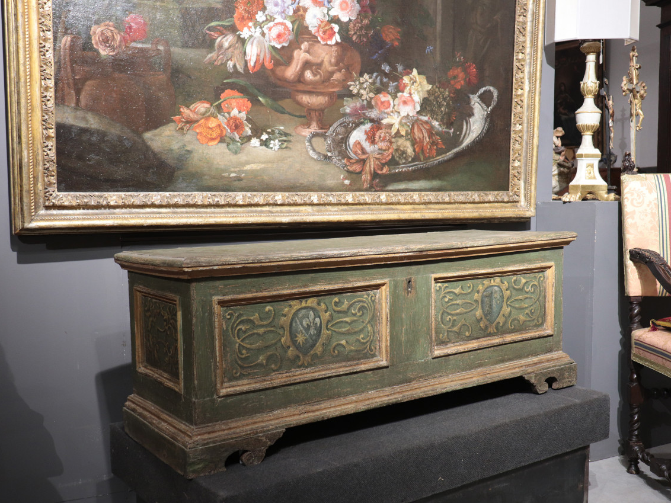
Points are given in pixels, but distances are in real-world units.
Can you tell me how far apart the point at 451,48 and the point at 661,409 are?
219 cm

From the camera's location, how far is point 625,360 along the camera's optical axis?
3098 millimetres

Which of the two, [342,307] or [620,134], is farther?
[620,134]

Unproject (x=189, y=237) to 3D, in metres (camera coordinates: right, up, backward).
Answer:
(-0.57, 0.06, -2.41)

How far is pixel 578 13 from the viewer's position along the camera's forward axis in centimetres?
290

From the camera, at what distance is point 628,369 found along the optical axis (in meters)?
3.10

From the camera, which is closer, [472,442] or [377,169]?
[472,442]

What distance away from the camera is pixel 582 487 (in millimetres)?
2405

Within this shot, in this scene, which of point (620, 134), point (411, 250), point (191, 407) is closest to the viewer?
point (191, 407)

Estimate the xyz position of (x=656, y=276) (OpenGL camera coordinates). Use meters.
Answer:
(1.39, -0.11, -2.63)

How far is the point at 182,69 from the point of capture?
7.42ft

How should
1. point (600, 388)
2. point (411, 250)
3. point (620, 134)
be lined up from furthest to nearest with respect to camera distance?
point (620, 134), point (600, 388), point (411, 250)

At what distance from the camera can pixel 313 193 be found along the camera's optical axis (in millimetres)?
2540

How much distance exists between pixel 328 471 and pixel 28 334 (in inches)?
47.5

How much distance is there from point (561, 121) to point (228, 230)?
473 centimetres

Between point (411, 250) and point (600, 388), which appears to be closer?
point (411, 250)

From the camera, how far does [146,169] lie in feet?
7.35

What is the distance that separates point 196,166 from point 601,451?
246 cm

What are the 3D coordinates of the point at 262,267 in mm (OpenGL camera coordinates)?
(-212, -47, -1783)

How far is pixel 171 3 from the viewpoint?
221cm

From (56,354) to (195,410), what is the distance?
837 millimetres

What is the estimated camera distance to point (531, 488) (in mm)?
2276

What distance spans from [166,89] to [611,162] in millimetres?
2365
